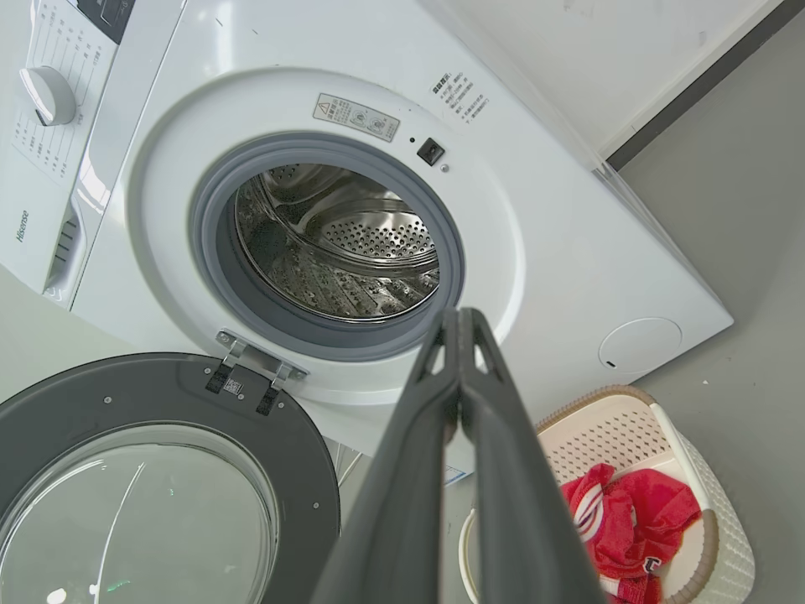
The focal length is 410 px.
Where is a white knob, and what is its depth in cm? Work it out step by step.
Pixel: (48, 94)
Opposite edges: (32, 102), (69, 84)
Apparent span = sqrt((69 - 32)^2 + (102 - 84)^2) = 41 px
Actual span ≈ 3.8 cm
Distance = focal length * actual span / apparent span = 410 * 3.8 / 41 = 38.0 cm
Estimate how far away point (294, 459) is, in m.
0.59
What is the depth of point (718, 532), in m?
0.33
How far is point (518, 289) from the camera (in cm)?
52.3
